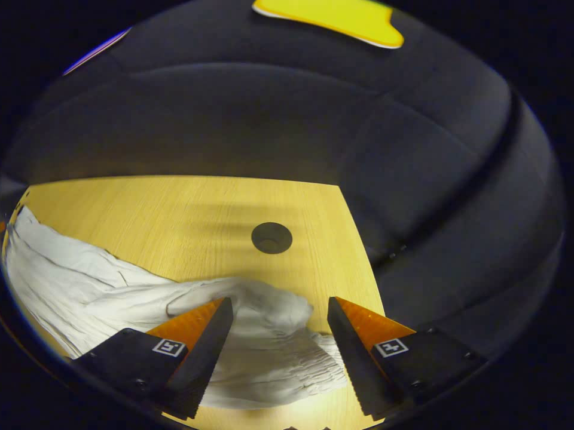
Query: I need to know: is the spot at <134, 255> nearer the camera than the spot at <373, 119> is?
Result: yes
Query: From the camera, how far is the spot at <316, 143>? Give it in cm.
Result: In this image, the depth of the spot at <316, 143> is roughly 30.4 cm.
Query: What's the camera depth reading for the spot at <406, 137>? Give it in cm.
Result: The distance from the camera to the spot at <406, 137> is 28.2 cm.
